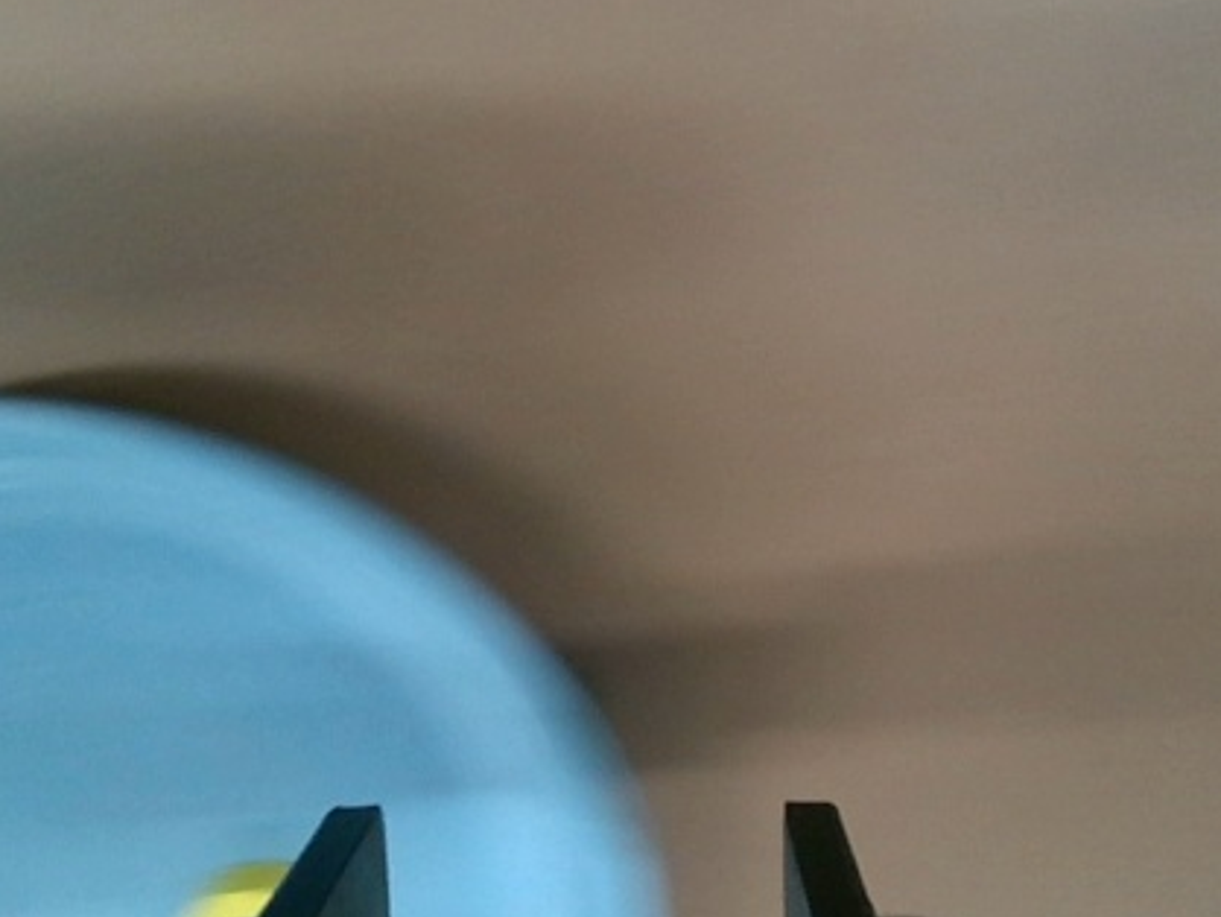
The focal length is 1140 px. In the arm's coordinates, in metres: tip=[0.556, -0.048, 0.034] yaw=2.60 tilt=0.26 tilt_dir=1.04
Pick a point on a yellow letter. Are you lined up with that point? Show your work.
Yellow letter: pixel (235, 895)
Spot straight below the gripper: (598, 698)
Error right in the picture ≈ -0.070 m
Error up in the picture ≈ -0.039 m
Picture right, in the arm's axes = (cos(yaw), sin(yaw)) = (cos(2.60), sin(2.60)) = (-0.857, 0.516)
Picture up, in the arm's axes = (-sin(yaw), cos(yaw)) = (-0.516, -0.857)
Move = error right * picture right + error up * picture up = -0.070 * (-0.857, 0.516) + (-0.039) * (-0.516, -0.857) = (0.080, -0.003) m
New position = tip + move = (0.556, -0.048) + (0.080, -0.003) = (0.636, -0.051) m
Length of the move = sqrt(0.080^2 + (-0.003)^2) = 0.080 m
Lined up (within 0.02 m)? 0.080 >= 0.02, so no
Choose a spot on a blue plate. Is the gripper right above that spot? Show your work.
Blue plate: pixel (65, 684)
Spot straight below the gripper: (598, 698)
Error right in the picture ≈ -0.093 m
Error up in the picture ≈ 0.008 m
Picture right, in the arm's axes = (cos(yaw), sin(yaw)) = (cos(2.60), sin(2.60)) = (-0.857, 0.516)
Picture up, in the arm's axes = (-sin(yaw), cos(yaw)) = (-0.516, -0.857)
Move = error right * picture right + error up * picture up = -0.093 * (-0.857, 0.516) + 0.008 * (-0.516, -0.857) = (0.076, -0.055) m
New position = tip + move = (0.556, -0.048) + (0.076, -0.055) = (0.632, -0.103) m
Length of the move = sqrt(0.076^2 + (-0.055)^2) = 0.094 m
Lined up (within 0.02 m)? 0.094 >= 0.02, so no
